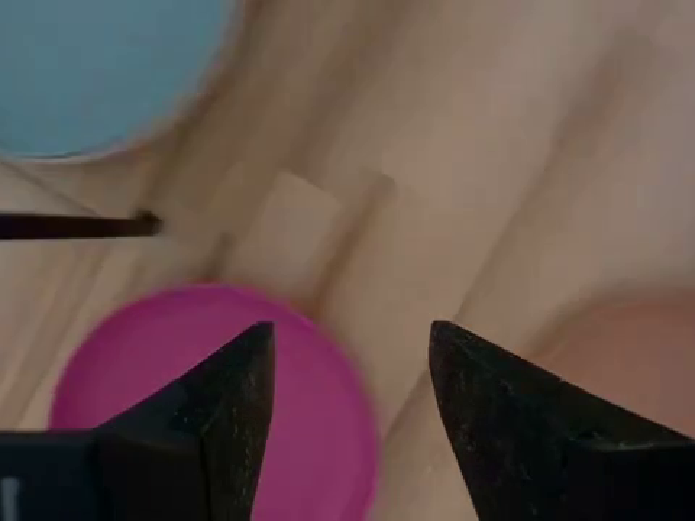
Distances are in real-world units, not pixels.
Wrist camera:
Calculate the distance from point (398, 308) to point (367, 80).
14.1 centimetres
need distance point (533, 107) to point (675, 377)
18.7 centimetres
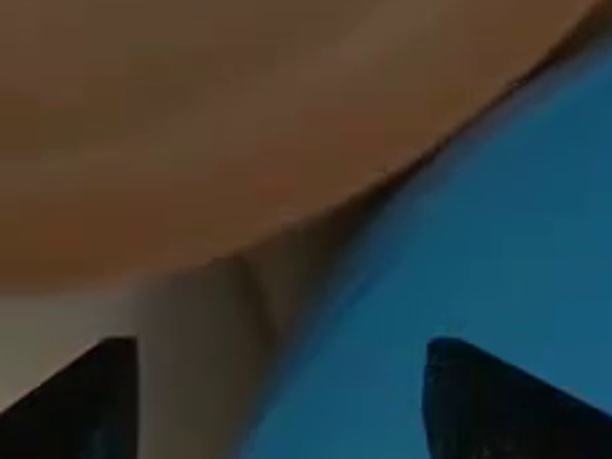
Calculate the distance from point (140, 20) to point (420, 301).
6.8 centimetres
need distance point (366, 100) to point (183, 256)
3.7 centimetres
